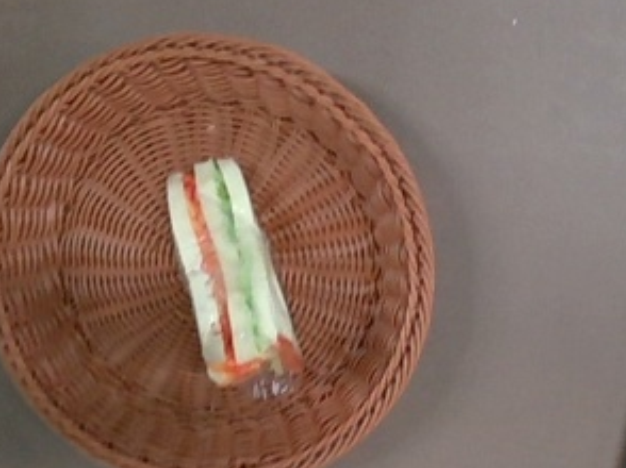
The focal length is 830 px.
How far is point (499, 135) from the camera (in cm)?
55.5
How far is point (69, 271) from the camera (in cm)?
56.9
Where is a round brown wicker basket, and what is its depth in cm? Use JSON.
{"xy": [352, 164], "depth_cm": 54.1}
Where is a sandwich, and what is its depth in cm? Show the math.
Position in the image: (231, 273)
Endpoints: (188, 282), (270, 261)
Apparent span = sqrt((270 - 188)^2 + (282 - 261)^2) = 85 px
Real span ≈ 4.9 cm
Distance = focal length * real span / apparent span = 830 * 4.9 / 85 = 47.8 cm
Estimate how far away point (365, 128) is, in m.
0.50
